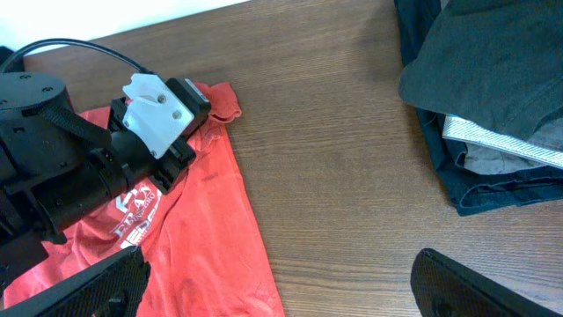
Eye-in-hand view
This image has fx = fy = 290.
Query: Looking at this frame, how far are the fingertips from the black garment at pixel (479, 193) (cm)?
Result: about 28.0 cm
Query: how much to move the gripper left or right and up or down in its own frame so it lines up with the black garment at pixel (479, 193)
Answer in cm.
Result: right: 20.2 cm, then down: 8.1 cm
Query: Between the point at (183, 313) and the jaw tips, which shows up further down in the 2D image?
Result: the point at (183, 313)
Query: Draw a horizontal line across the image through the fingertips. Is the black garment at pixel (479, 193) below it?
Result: no
